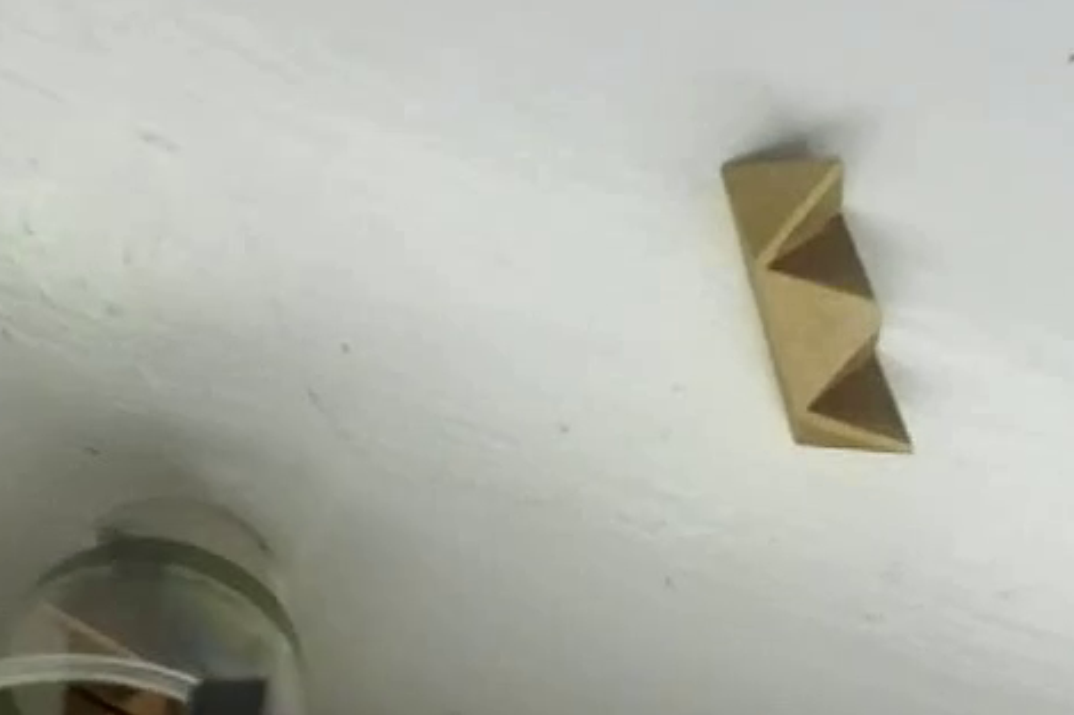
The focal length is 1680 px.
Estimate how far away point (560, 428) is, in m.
0.361
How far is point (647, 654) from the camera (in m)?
0.386
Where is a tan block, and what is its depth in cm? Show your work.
Pixel: (812, 311)
Opposite edges: (775, 140), (852, 451)
Size in the image = √((852 − 775)² + (451 − 140)²) = 320 px
Physical size ≈ 6.5 cm
Distance from the camera = focal length × physical size ÷ size in the image = 1680 × 6.5 ÷ 320 = 34.1 cm
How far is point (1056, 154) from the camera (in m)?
0.334
